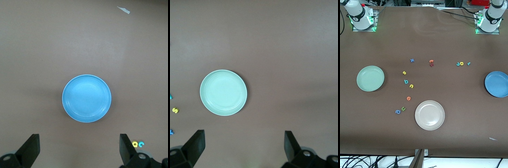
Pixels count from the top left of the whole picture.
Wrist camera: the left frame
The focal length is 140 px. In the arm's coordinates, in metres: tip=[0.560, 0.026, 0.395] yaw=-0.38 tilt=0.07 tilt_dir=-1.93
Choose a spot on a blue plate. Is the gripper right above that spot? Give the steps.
Blue plate: pixel (86, 98)
Spot straight below the gripper: (85, 85)
Error right in the image: about 0.000 m
Error up in the image: about -0.055 m
Image right, in the arm's axes = (cos(yaw), sin(yaw)) = (cos(-0.38), sin(-0.38)) = (0.929, -0.371)
Image up, in the arm's axes = (-sin(yaw), cos(yaw)) = (0.371, 0.929)
Move = error right * image right + error up * image up = 0.000 * (0.929, -0.371) + (-0.055) * (0.371, 0.929) = (-0.020, -0.051) m
Target = tip + move = (0.560, 0.026) + (-0.020, -0.051) = (0.540, -0.025) m
Distance to move = sqrt((-0.020)^2 + (-0.051)^2) = 0.055 m
Lined up (within 0.02 m)? 0.055 >= 0.02, so no
